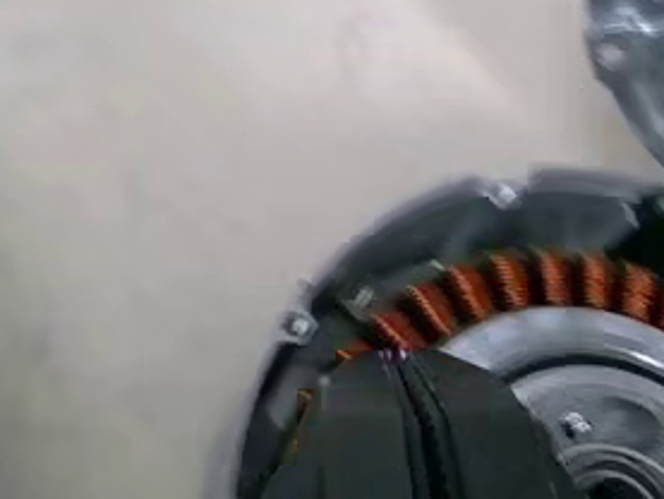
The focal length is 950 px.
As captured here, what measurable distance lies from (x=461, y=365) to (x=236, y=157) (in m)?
0.064

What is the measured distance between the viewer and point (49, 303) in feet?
0.428

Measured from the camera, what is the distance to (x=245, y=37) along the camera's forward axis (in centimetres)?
15.9

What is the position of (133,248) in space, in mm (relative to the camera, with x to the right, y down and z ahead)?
(-29, 0, 137)

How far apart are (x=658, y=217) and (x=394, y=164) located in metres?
0.044

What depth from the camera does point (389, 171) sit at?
156 mm

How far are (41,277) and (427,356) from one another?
0.059 metres

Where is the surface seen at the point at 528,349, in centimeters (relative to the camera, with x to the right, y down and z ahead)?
(2.4, 1.3, 12.0)

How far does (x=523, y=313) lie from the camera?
0.403 feet

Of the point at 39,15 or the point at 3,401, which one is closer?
the point at 3,401

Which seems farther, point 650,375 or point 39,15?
point 39,15

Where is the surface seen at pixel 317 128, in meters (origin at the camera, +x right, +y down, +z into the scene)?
(-0.002, -0.020, 0.155)

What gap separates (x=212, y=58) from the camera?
15.6cm

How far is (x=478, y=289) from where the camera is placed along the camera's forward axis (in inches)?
4.86

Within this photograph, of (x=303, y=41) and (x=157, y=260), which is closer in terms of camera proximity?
(x=157, y=260)

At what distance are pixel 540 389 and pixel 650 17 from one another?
0.046 meters

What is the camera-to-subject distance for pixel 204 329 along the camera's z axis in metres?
0.135

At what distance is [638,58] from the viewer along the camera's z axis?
11.6 cm

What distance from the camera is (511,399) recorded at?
82 millimetres

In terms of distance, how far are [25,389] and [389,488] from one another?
73 mm
